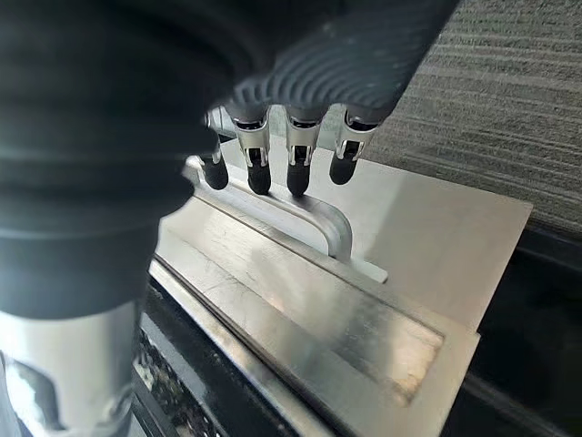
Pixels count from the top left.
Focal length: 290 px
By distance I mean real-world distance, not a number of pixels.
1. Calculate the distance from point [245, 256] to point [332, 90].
It comes to 79 millimetres.
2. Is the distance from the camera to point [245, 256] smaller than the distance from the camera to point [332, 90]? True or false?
False
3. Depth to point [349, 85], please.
Looks like 72 millimetres.
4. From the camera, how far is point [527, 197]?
Depth: 516 millimetres.
